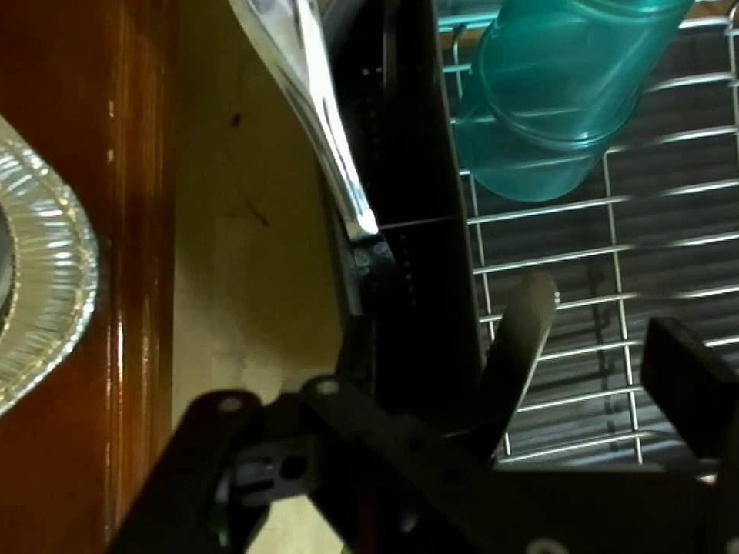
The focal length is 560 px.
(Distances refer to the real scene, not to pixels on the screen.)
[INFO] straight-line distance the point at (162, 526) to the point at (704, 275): 14.7 inches
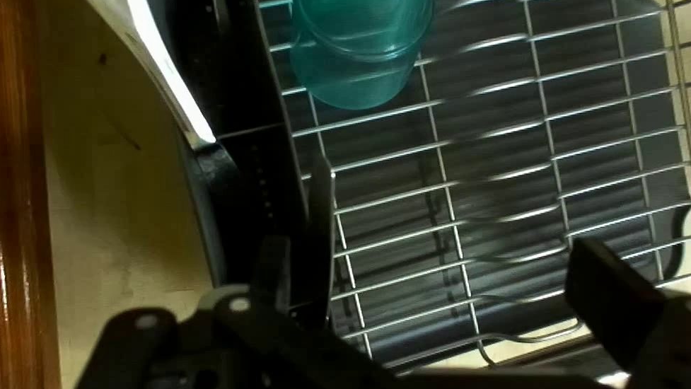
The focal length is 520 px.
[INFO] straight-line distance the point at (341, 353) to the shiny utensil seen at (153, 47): 6.7 inches
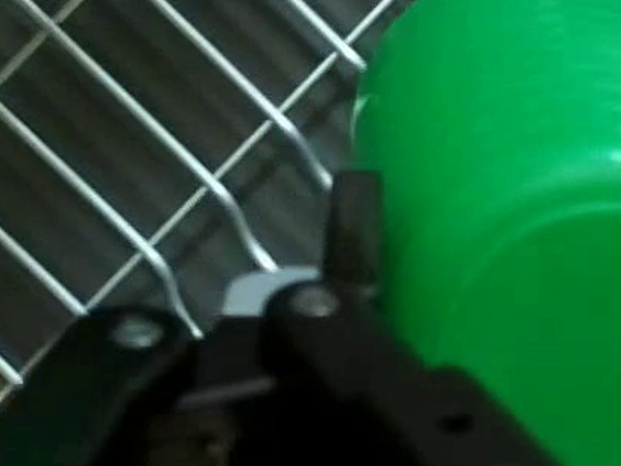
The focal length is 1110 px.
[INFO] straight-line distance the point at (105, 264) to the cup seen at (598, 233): 10.2 inches
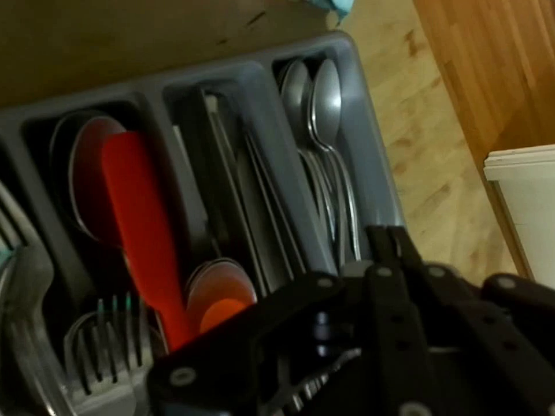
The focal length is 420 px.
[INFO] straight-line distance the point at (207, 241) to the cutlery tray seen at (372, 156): 4.8 inches
